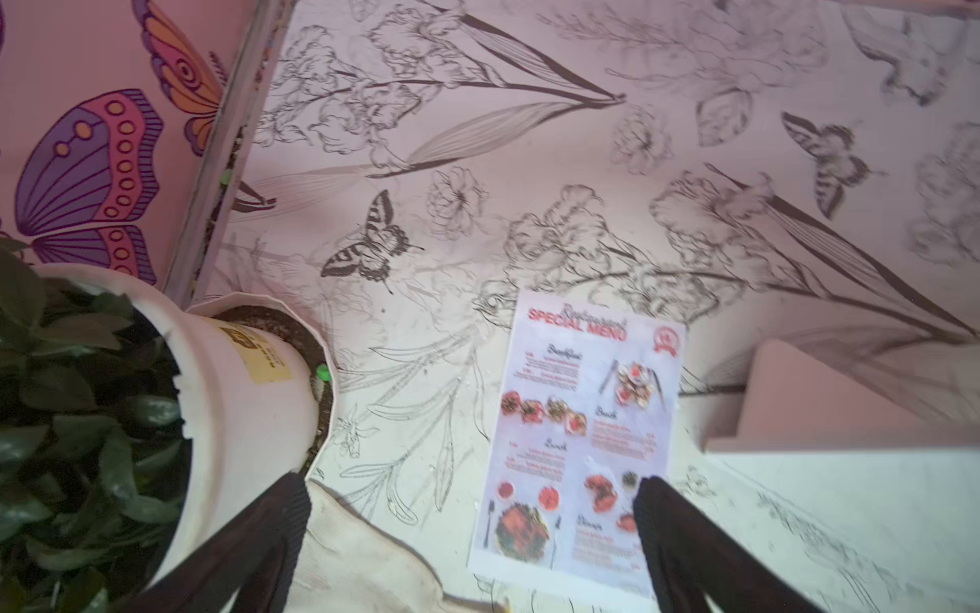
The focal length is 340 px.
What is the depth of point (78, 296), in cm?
15.4
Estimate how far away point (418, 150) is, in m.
0.32
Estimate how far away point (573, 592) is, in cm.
25.6
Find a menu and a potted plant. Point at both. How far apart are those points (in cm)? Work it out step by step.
Menu: at (593, 360), depth ≈ 28.2 cm
Potted plant: at (158, 407), depth ≈ 14.9 cm
Gap across the image ≈ 23.6 cm
Depth gap = 28.2 - 14.9 = 13.3 cm
Distance = sqrt(gap across the image^2 + depth gap^2) = sqrt(23.6^2 + 13.3^2) = 27.1 cm
